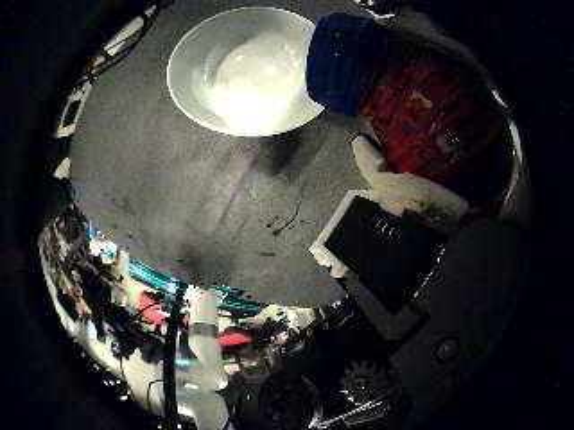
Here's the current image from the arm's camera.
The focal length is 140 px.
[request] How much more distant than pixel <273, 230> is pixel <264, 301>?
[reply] Roughly 0.088 metres farther from the camera.
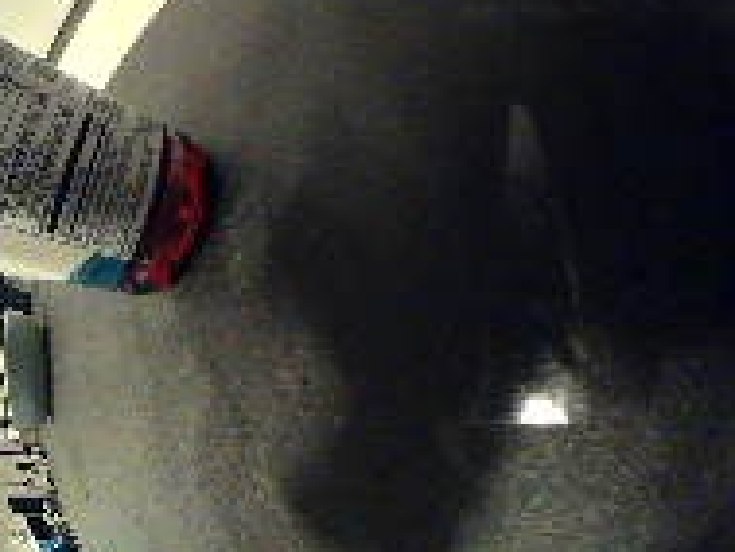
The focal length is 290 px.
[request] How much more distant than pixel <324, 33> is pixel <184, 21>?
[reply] Roughly 0.102 metres farther from the camera.
